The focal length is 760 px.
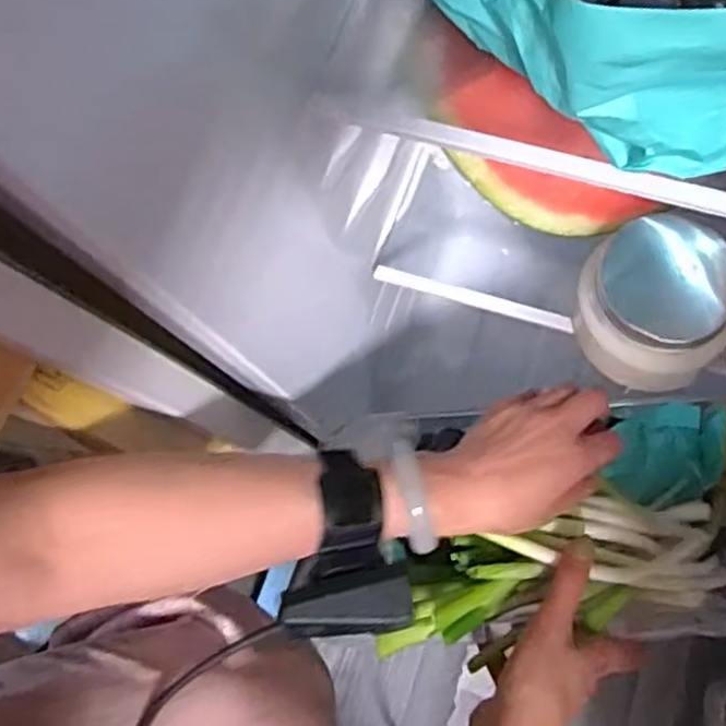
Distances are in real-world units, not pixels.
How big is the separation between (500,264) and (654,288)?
0.33 m

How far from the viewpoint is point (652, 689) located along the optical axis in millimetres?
700

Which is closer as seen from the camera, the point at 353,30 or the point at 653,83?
the point at 653,83

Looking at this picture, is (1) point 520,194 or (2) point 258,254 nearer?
(2) point 258,254

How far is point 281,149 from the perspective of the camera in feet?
1.18

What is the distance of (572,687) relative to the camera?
43.4cm

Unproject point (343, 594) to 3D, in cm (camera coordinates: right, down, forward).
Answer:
(-0.7, 12.1, 42.1)

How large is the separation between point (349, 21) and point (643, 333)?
0.23 metres

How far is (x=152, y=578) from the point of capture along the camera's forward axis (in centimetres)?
40.5

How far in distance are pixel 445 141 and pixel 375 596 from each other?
0.24 metres

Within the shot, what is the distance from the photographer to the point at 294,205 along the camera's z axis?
40.4 centimetres

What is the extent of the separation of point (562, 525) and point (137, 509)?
266 mm

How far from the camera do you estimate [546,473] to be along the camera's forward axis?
45.8 cm

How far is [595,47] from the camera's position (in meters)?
0.23

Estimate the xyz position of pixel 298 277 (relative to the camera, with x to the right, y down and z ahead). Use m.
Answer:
(-0.034, -0.050, 0.448)

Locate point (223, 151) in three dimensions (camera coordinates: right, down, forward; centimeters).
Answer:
(-5.4, -8.5, 31.3)

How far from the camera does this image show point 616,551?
0.50 meters

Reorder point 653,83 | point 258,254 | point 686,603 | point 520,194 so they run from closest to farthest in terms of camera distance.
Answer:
1. point 653,83
2. point 258,254
3. point 520,194
4. point 686,603

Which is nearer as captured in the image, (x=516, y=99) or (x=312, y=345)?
(x=516, y=99)

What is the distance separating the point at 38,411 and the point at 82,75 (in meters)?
0.22

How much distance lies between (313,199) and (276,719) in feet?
0.90

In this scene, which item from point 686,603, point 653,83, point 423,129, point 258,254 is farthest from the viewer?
point 686,603

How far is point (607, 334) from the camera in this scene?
0.44 m
